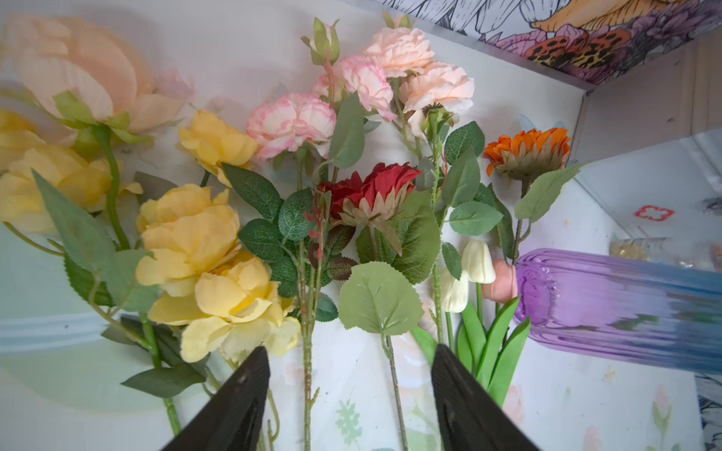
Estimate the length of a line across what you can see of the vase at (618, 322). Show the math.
True size ≈ 8.6 cm
Endpoints: (613, 359), (628, 259)
Apparent size = sqrt((628 - 613)^2 + (359 - 259)^2) = 101 px
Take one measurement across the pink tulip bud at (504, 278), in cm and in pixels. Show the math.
True size ≈ 4.1 cm
Endpoints: (495, 302), (510, 264)
Apparent size = sqrt((510 - 495)^2 + (302 - 264)^2) = 41 px
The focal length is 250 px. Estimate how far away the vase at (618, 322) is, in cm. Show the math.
Distance from the camera = focal length * true size / apparent size = 250 * 8.6 / 101 = 21.3 cm
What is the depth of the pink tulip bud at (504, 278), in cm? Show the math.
Distance from the camera = focal length * true size / apparent size = 250 * 4.1 / 41 = 25.0 cm
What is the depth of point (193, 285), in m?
0.14
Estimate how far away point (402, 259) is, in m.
0.23
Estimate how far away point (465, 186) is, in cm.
22.8
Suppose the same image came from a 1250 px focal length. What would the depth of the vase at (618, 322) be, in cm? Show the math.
Distance from the camera = focal length * true size / apparent size = 1250 * 8.6 / 101 = 106.4 cm
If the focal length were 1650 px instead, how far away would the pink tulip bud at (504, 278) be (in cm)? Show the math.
Distance from the camera = focal length * true size / apparent size = 1650 * 4.1 / 41 = 165.0 cm
